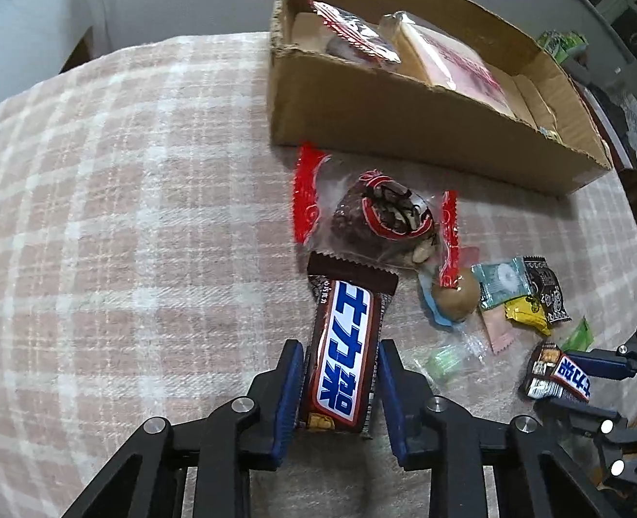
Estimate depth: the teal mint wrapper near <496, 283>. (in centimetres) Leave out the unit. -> 14.8
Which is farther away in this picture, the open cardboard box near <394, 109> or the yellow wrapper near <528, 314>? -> yellow wrapper
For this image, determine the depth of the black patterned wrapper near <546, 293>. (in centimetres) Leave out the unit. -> 15.1
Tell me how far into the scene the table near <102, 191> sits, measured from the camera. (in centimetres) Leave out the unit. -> 12.7
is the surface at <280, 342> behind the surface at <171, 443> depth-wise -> yes
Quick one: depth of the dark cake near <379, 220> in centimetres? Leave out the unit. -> 12.1
